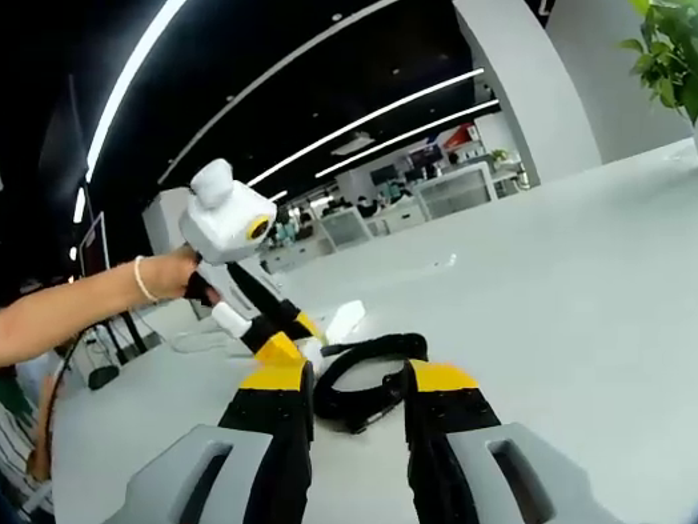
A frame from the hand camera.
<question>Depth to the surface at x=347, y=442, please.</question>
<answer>0.155 m.</answer>
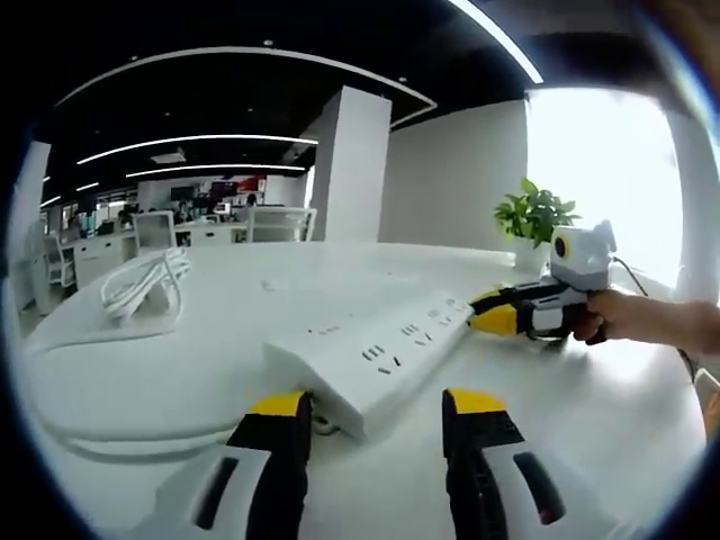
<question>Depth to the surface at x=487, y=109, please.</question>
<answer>1.914 m.</answer>
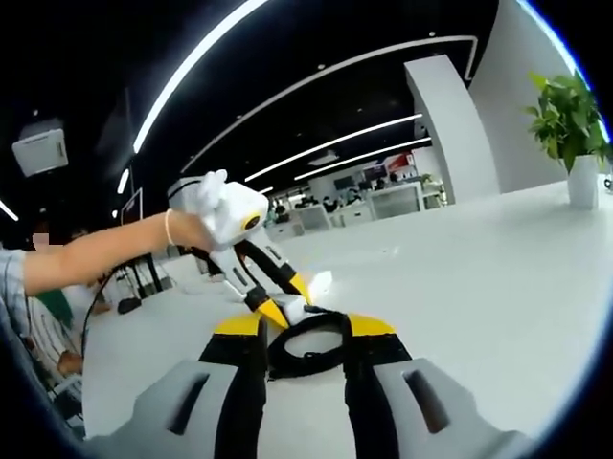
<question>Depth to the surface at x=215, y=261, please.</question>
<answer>0.216 m.</answer>
